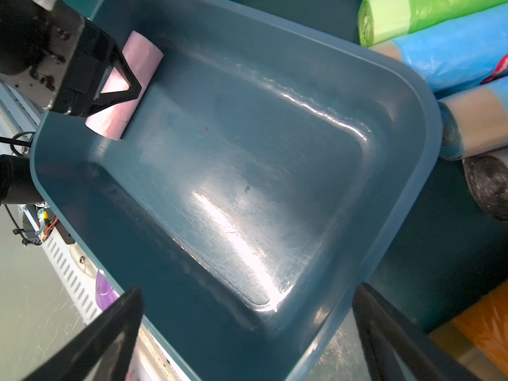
the green roll near [388, 19] side-to-side offset from the jaws: 12 centimetres to the right
the pink roll near [109, 122] side-to-side offset from the jaws: 17 centimetres to the left
fingertip plane to the pink roll near [109, 122]: 21 centimetres
the green roll near [388, 19] approach-axis distance ahead of gripper: 15 centimetres
